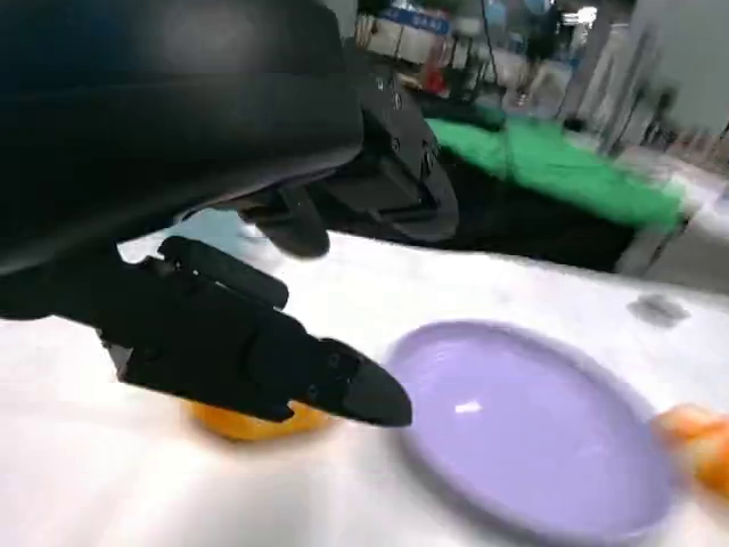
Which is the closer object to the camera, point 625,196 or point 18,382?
point 18,382

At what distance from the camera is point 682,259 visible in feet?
2.866

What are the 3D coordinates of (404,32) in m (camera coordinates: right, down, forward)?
(0.235, -1.669, 3.052)

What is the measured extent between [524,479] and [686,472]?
0.406 feet

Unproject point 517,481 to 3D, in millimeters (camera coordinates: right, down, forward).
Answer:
(92, 130, 280)

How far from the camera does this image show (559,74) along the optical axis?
12.816 feet

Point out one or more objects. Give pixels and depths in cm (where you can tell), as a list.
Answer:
- bread [256, 421]
- plate [534, 433]: 32.1 cm

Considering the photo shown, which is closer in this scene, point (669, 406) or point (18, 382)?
point (18, 382)

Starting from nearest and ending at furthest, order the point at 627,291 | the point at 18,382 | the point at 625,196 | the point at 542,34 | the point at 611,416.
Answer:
the point at 18,382, the point at 611,416, the point at 627,291, the point at 625,196, the point at 542,34

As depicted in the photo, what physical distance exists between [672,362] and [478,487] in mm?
322

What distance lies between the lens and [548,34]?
3.729 metres

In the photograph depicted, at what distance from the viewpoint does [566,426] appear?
334mm

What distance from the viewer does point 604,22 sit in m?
3.882

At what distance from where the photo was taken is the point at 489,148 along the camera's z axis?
2.699ft

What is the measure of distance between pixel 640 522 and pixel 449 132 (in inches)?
28.89

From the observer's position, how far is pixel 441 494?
0.262 m

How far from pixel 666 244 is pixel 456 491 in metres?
0.804

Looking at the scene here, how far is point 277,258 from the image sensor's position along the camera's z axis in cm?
48.1
